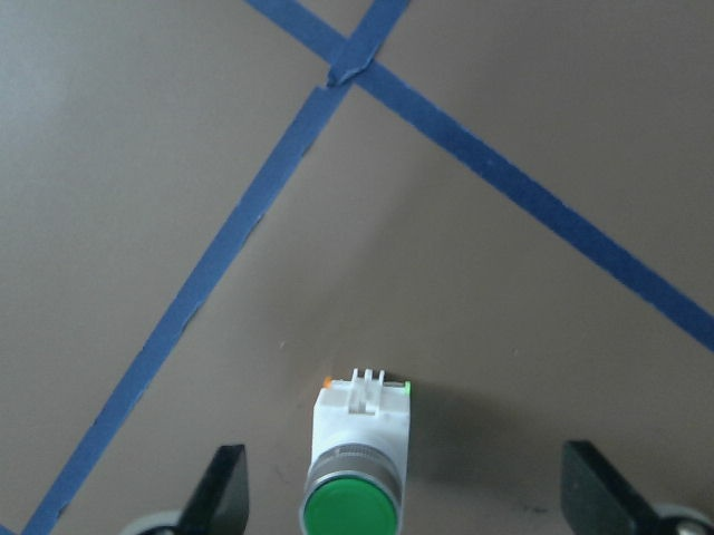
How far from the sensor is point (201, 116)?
179mm

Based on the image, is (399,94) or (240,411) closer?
(399,94)

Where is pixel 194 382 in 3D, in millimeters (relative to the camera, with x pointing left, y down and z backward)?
(64, 45, -197)

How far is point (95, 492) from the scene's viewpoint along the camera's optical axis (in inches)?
8.20

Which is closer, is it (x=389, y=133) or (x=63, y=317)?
(x=389, y=133)

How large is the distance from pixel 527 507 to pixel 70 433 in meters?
0.181

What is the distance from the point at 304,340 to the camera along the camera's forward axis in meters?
0.191

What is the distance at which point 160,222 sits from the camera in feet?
0.612

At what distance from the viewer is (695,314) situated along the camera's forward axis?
0.587ft

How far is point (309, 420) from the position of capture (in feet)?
0.644

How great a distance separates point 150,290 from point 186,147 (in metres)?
0.054

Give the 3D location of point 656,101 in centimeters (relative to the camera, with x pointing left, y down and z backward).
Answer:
(-9.6, -5.3, -16.8)

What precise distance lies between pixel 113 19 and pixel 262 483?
0.178 m

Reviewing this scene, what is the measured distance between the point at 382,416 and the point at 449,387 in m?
0.042

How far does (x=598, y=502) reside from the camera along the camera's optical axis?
0.121m

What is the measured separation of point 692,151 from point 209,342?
18.1 cm

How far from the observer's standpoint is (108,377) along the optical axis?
199mm

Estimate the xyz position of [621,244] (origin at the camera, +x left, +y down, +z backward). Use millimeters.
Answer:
(-89, -7, -176)

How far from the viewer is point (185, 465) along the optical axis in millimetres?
203

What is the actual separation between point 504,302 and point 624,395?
0.055m

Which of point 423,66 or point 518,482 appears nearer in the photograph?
point 423,66
